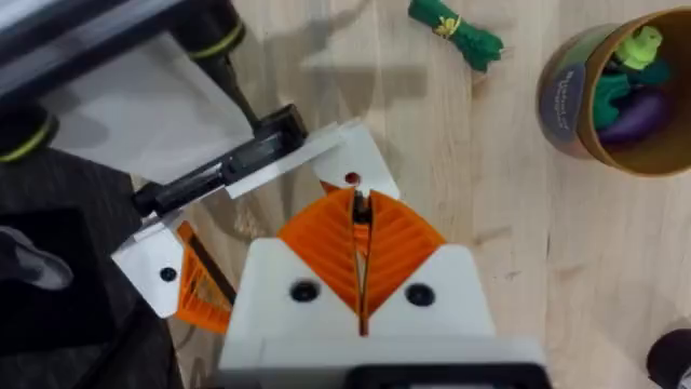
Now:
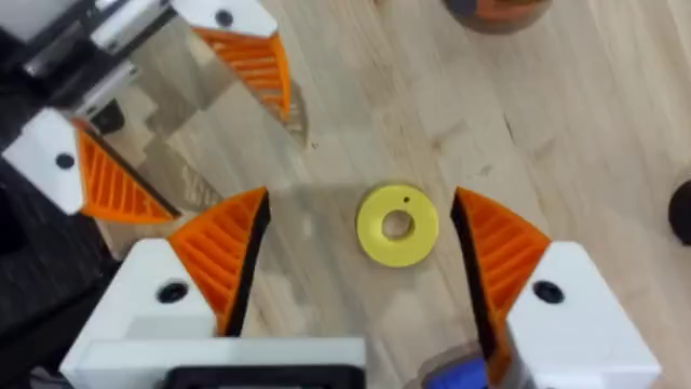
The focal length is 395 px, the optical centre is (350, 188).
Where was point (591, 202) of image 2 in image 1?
[590, 324]
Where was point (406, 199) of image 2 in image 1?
hidden
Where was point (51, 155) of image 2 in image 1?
[156, 267]
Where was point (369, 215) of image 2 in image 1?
hidden
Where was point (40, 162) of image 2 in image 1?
[145, 272]
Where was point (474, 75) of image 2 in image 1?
[537, 189]
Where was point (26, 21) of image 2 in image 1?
[171, 176]
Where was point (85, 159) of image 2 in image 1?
[185, 272]
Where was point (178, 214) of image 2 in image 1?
hidden
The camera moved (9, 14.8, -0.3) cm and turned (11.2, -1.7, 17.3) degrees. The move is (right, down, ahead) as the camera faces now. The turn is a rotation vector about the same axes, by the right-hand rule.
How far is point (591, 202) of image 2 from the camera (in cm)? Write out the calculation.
Same point in image 1: (590, 324)
Lens distortion: small
Without the rotation = (590, 324) rotated by (-11.2, 1.7, -17.3) degrees = (670, 330)
Shift in y = 330 - 202 = 128 px
Pixels from centre = 330 - 188 = 142 px
Depth = (focal length × move down - pixels from centre × move ahead) / shift = (395 × 14.8 - 142 × (-0.3)) / 128 = (5846 - (-42.6)) / 128 = 5888.6 / 128 = 46.0 cm
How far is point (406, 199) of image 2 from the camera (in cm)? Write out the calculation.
Same point in image 1: hidden, so can't triangulate
Estimated depth ≈ 42.7 cm
